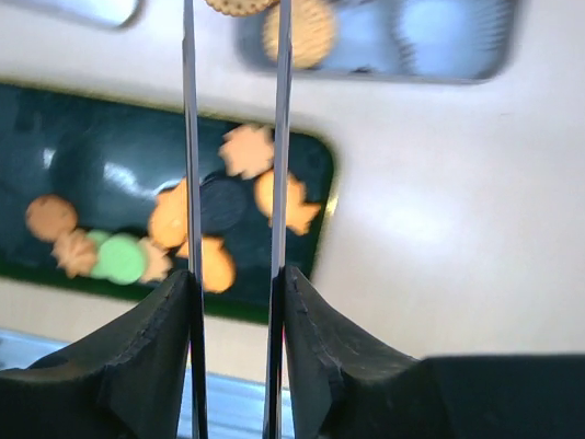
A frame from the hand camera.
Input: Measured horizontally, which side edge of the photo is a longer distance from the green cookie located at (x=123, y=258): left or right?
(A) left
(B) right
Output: B
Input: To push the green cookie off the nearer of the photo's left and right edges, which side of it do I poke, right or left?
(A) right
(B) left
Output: A
